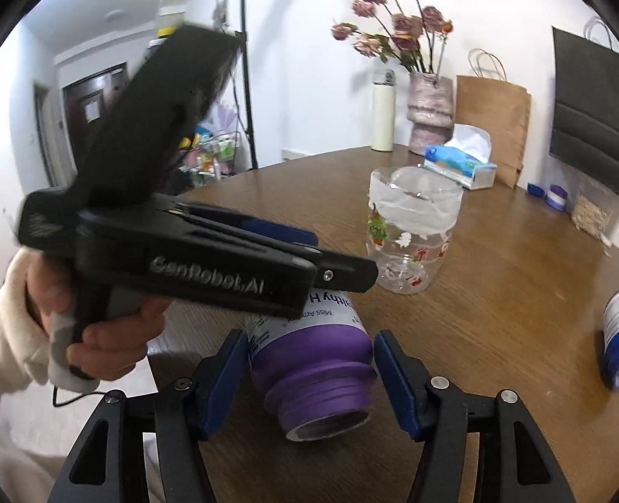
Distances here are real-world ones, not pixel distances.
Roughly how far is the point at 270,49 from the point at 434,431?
1.56m

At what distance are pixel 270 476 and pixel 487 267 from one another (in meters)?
0.27

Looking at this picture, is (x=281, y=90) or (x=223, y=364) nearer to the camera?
(x=223, y=364)

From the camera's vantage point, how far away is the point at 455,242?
26.4cm

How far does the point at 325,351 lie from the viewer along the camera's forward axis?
0.309ft

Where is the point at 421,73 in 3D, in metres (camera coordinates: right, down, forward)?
(0.282, -0.462, 0.487)

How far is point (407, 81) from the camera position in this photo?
63.2cm

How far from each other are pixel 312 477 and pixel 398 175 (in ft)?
0.70

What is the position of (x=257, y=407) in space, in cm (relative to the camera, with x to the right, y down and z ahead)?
(-3.1, 9.2, 12.8)

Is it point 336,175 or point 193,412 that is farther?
point 336,175

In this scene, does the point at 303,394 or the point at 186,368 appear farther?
the point at 186,368

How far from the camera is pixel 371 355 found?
0.11m

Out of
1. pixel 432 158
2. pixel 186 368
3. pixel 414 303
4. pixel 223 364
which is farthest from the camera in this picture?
pixel 432 158

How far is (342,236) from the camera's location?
0.912ft

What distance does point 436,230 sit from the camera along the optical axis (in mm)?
159

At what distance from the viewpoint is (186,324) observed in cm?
18.2

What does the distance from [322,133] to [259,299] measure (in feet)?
3.76

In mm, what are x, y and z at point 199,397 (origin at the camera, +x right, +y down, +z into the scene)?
(-35, 45, 64)

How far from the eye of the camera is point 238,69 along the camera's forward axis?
55.00 inches

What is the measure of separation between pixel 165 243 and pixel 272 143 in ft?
5.03

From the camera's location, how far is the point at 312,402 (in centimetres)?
8.2

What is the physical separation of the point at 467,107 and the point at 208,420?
2.469 ft

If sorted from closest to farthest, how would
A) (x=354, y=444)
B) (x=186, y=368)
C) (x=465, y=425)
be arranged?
(x=465, y=425)
(x=354, y=444)
(x=186, y=368)
